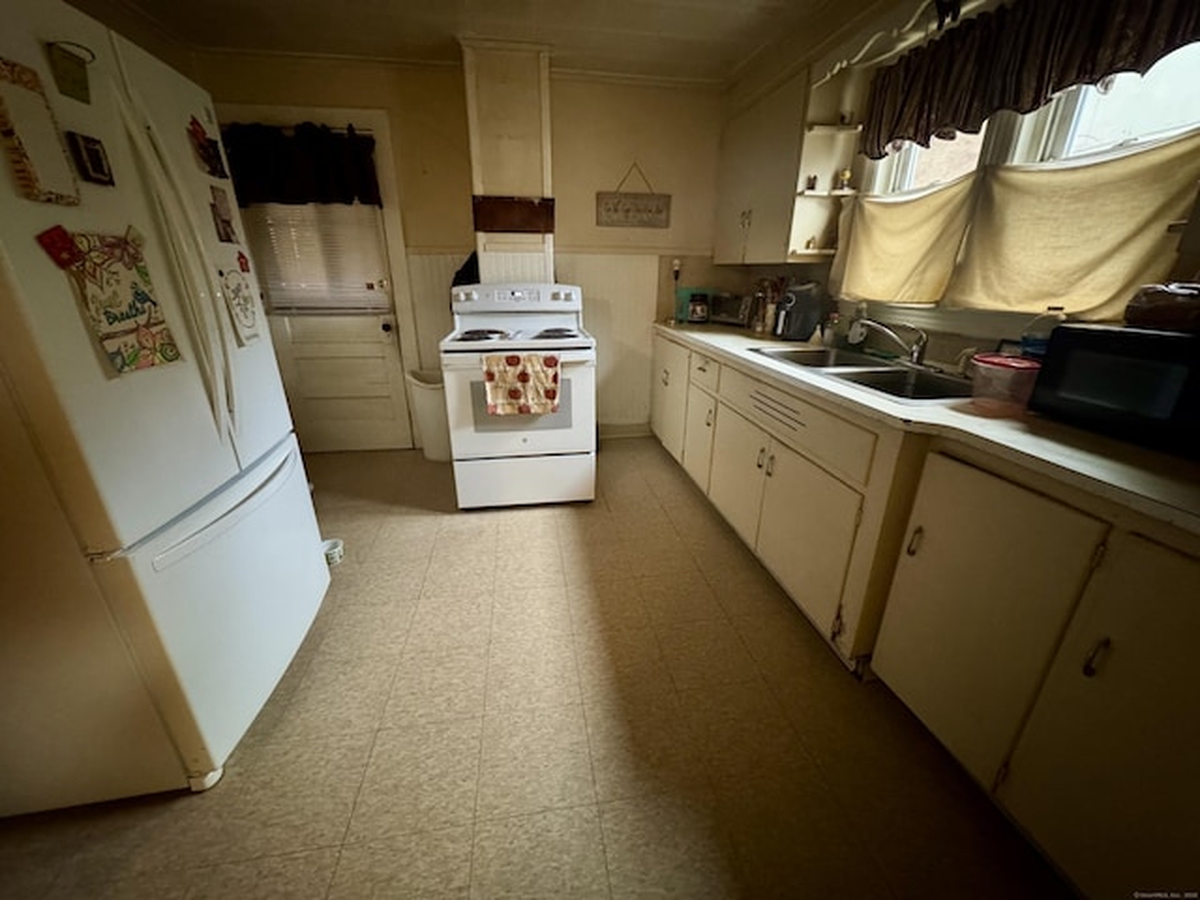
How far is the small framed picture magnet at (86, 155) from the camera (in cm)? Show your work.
Edge pixels: (64, 131), (114, 186)
True size ≈ 14.4 cm
Apparent size = √((114 − 64)² + (186 − 131)²) = 74 px
Focal length ≈ 460 px
Depth = focal length × true size / apparent size = 460 × 14.4 / 74 = 89.5 cm
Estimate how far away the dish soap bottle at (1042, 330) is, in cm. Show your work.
Edge pixels: (1056, 306), (1025, 356)
True size ≈ 18.0 cm
Apparent size = √((1056 − 1025)² + (356 − 306)²) = 59 px
Depth = focal length × true size / apparent size = 460 × 18.0 / 59 = 140.3 cm
